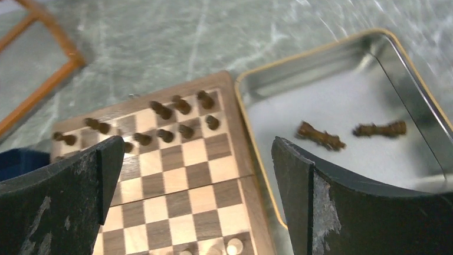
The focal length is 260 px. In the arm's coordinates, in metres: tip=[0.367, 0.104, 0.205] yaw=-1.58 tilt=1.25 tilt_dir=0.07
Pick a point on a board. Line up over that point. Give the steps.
Board: at (187, 190)
Spot straight below the gripper: (239, 177)
Gap right in the image ≈ -0.064 m
Gap up in the image ≈ -0.013 m
Image right, in the arm's axes = (cos(yaw), sin(yaw)) = (cos(-1.58), sin(-1.58)) = (-0.009, -1.000)
Image up, in the arm's axes = (-sin(yaw), cos(yaw)) = (1.000, -0.009)
Move = gap right × image right + gap up × image up = -0.064 × (-0.009, -1.000) + (-0.013) × (1.000, -0.009) = (-0.012, 0.064) m
Target = tip + move = (0.367, 0.104) + (-0.012, 0.064) = (0.355, 0.168) m
Distance to move = √((-0.012)² + 0.064²) = 0.065 m
Lined up already (within 0.02 m)? 0.065 ≥ 0.02, so no
